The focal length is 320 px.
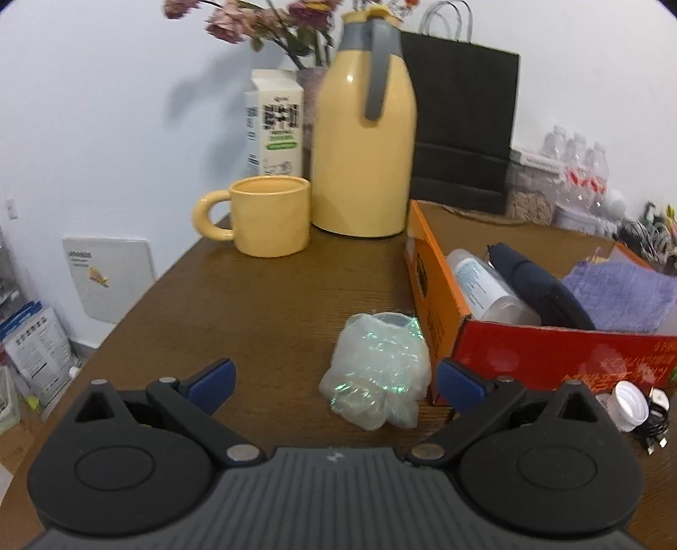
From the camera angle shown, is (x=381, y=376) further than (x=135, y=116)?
No

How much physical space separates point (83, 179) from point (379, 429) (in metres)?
0.993

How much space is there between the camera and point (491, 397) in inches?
3.21

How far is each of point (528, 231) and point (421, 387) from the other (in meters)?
0.300

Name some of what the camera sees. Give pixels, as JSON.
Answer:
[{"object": "clear bottle", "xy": [482, 283]}, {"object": "crumpled clear plastic bag", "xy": [376, 372]}]

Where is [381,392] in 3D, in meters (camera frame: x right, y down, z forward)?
(0.022, 0.054, 0.147)

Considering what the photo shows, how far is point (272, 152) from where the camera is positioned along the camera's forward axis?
45.1cm

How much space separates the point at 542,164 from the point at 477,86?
6.81 inches

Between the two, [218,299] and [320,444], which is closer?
[320,444]

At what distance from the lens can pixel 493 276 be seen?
22.6cm

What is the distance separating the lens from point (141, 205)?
27.70 inches

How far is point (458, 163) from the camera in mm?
487

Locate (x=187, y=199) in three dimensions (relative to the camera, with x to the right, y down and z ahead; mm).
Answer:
(-360, -201, 688)

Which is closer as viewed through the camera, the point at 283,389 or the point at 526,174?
the point at 283,389

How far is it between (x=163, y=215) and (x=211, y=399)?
0.755 meters

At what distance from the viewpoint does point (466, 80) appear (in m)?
0.418

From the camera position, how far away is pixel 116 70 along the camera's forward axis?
51.4 cm

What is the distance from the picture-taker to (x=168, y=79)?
538 mm
